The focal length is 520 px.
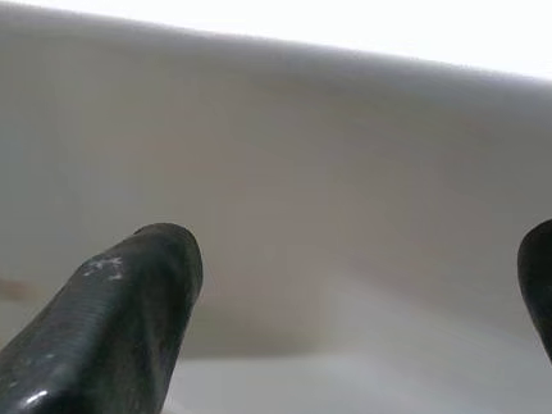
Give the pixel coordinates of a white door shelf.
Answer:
[354,173]

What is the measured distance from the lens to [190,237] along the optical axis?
0.104m

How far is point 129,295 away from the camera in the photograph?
0.232ft

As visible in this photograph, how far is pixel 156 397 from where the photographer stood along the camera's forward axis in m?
0.081

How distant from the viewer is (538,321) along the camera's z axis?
91mm

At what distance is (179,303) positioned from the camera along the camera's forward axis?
88 millimetres

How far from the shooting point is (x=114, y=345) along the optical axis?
0.065 m

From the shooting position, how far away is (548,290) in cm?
8.5

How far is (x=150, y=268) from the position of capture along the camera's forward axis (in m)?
0.078
